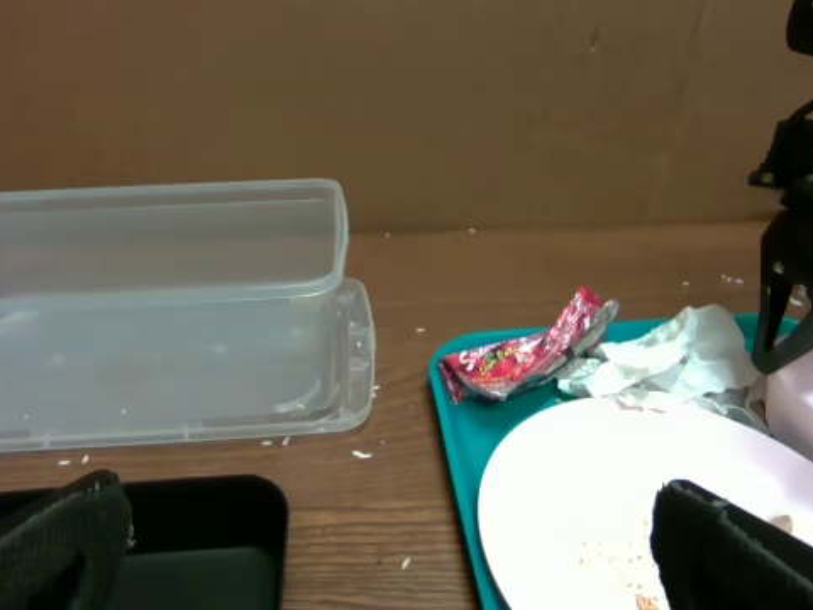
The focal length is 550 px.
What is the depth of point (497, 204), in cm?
61.0
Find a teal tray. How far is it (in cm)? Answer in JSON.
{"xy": [476, 422], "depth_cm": 34.7}
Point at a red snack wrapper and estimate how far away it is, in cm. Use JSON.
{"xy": [490, 371], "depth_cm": 36.5}
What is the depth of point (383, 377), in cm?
39.3
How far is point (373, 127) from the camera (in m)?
0.56
